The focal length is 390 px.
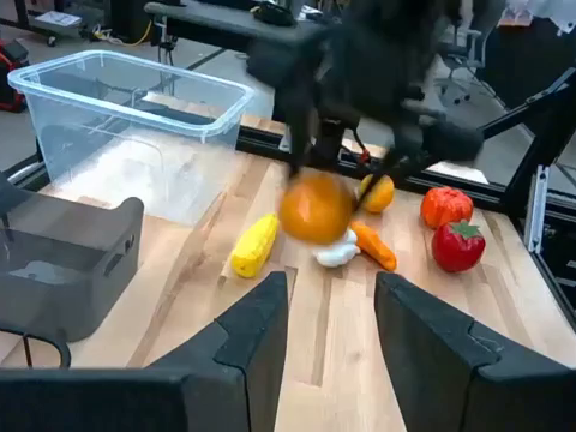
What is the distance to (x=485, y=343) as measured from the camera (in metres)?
0.064

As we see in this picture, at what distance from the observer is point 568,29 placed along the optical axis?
3.836 metres

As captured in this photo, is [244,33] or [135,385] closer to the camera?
[135,385]

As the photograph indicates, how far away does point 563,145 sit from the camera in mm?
637

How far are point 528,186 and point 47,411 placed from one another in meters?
0.780

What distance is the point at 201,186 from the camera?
1.589 feet

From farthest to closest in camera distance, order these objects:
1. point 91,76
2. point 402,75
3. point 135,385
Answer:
point 91,76 > point 402,75 > point 135,385

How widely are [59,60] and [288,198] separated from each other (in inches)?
16.18

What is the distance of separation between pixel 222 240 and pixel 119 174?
0.153m

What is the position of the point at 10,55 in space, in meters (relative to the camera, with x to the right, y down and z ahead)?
(-1.689, -0.974, 2.389)

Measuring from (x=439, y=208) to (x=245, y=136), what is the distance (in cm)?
37.6

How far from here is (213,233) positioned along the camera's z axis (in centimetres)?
51.5

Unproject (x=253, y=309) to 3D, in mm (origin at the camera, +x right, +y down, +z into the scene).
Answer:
(-7, 19, 81)

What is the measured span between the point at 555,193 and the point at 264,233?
65.0 cm

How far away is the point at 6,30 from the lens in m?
3.507

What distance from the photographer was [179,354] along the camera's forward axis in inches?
2.47

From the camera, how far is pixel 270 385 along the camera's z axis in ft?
0.256

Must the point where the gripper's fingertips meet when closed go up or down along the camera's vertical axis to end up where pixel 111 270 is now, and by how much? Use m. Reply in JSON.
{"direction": "down", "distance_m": 0.030}

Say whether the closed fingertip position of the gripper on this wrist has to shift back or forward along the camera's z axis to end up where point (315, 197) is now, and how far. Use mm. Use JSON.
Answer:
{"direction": "forward", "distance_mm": 188}

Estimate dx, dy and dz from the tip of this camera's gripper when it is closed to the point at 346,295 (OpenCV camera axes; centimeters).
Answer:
(5.7, 7.5, 35.4)

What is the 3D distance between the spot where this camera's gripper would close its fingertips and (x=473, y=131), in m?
0.217

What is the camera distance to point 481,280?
53.5 cm

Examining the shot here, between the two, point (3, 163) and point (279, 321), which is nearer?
point (279, 321)

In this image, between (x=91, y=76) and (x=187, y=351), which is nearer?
(x=187, y=351)

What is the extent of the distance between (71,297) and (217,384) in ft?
1.055

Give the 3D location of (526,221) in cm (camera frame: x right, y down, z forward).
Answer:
(40.6, 0.9, 64.9)

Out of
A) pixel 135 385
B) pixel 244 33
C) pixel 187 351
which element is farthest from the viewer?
pixel 244 33
